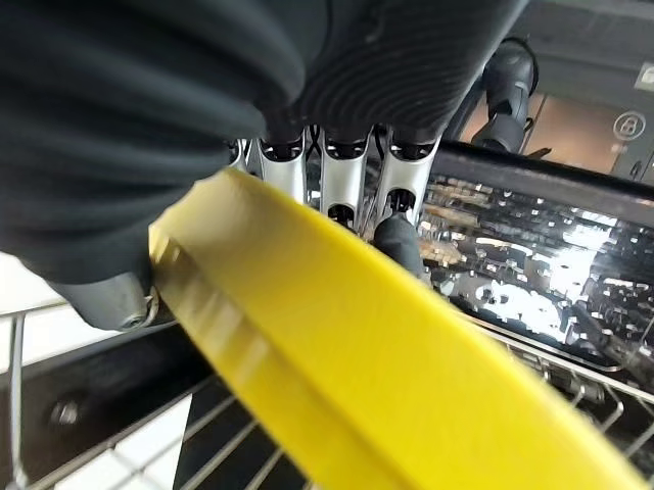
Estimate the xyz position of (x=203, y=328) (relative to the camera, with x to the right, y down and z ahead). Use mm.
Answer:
(-28, 18, 86)

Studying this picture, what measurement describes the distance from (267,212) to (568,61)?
431mm

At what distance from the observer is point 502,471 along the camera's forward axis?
0.198ft

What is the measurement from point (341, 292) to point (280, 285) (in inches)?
0.59

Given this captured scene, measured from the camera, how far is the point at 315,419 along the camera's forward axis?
6.8cm

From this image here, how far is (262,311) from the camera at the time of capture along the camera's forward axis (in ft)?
0.257

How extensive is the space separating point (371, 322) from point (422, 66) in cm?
5.4

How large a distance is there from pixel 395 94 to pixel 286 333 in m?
0.061

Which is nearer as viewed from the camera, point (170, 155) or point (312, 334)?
point (170, 155)

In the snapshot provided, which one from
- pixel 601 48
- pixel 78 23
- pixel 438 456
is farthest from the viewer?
pixel 601 48

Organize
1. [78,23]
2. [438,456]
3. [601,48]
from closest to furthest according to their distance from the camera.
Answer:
[78,23] → [438,456] → [601,48]

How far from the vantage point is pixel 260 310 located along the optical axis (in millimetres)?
79

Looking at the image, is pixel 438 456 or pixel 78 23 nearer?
pixel 78 23

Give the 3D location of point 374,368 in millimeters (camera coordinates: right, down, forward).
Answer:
(13, 22, 66)

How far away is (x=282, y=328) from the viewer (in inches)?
3.01

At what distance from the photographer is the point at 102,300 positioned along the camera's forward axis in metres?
0.078

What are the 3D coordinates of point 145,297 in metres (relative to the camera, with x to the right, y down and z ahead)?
(-0.044, 0.010, 0.086)

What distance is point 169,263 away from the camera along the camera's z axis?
90 millimetres

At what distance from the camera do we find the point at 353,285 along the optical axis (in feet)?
0.239

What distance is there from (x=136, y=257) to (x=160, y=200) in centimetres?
2.3

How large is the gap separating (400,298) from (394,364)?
0.014 metres

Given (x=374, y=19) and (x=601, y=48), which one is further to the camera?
(x=601, y=48)

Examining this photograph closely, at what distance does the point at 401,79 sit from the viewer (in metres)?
0.069
